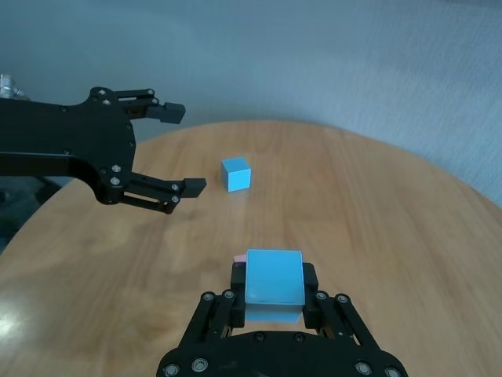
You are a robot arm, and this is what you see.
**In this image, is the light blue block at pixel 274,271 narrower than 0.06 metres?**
Yes.

